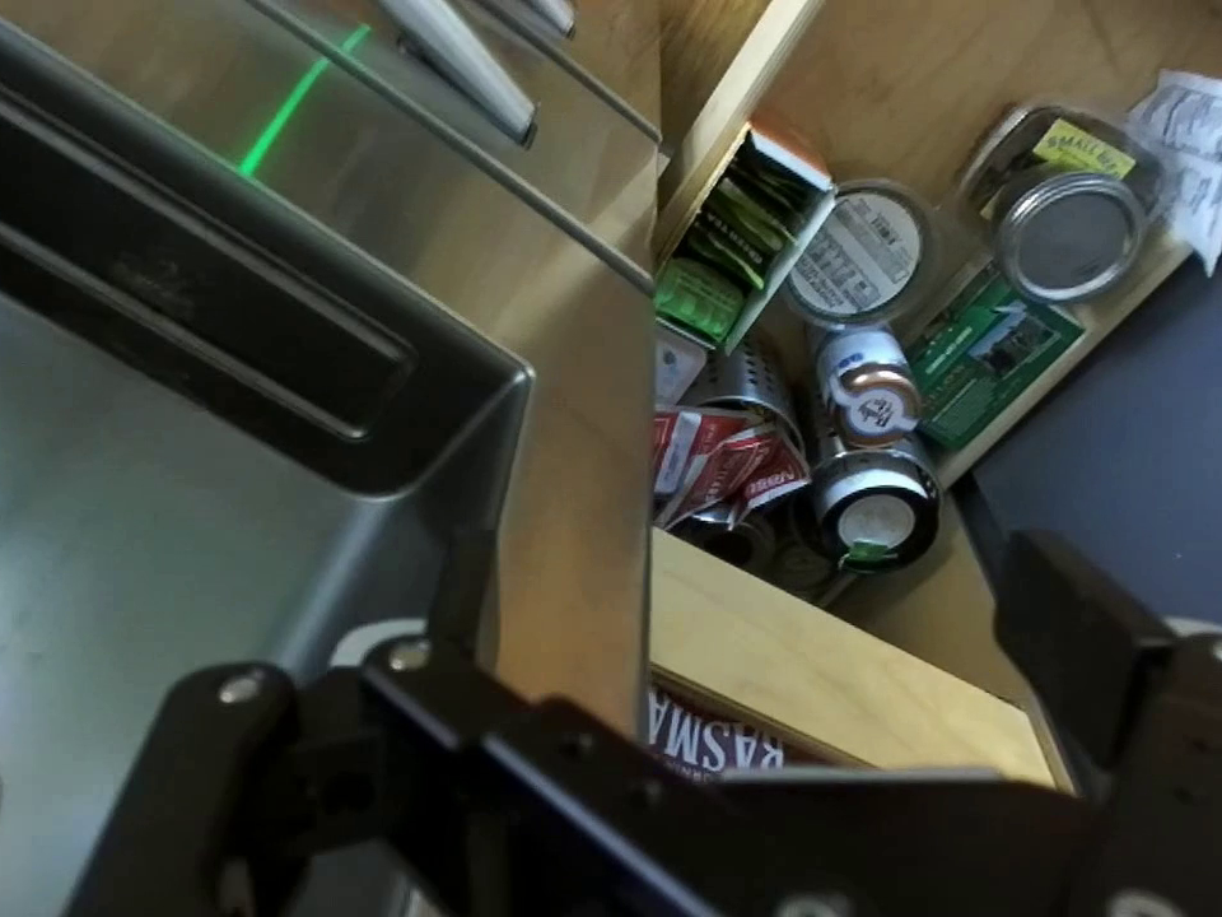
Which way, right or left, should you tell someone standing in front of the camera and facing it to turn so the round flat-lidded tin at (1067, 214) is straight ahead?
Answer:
left
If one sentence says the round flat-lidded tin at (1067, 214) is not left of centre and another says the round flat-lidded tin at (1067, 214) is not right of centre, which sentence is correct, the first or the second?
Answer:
the first
